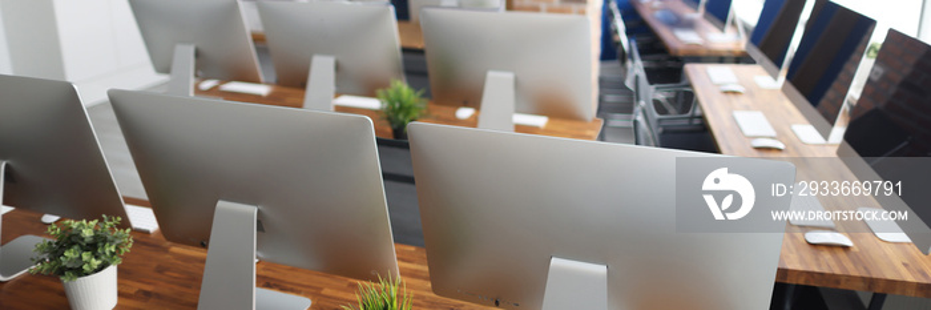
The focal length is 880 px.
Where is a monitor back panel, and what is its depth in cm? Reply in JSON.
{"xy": [266, 176], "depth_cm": 187.5}
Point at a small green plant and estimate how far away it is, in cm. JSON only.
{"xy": [81, 248], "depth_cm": 198.4}
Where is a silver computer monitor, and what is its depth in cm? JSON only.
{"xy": [512, 52], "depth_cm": 272.7}
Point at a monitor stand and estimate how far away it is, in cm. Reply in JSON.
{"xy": [498, 101], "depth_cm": 278.3}
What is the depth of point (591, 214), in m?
1.69
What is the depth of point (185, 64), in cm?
312.8
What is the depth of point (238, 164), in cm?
188.0
